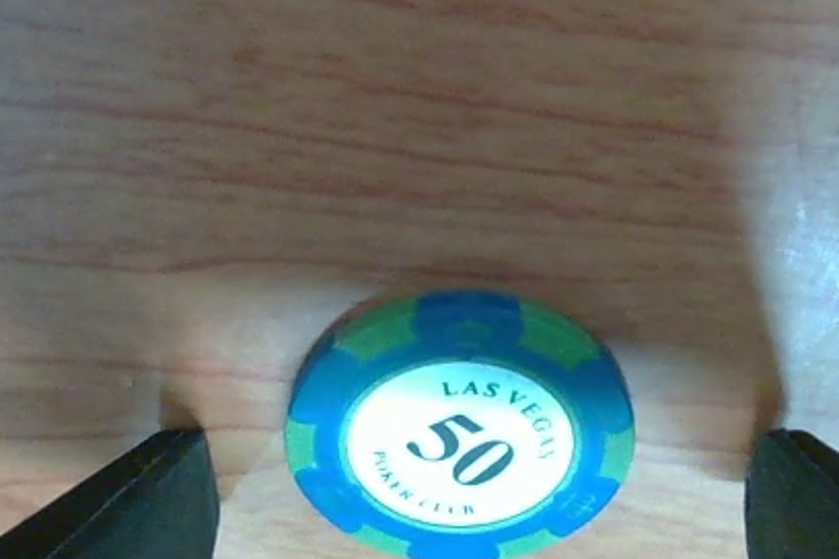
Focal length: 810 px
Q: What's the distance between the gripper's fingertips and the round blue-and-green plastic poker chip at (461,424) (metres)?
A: approx. 0.011 m
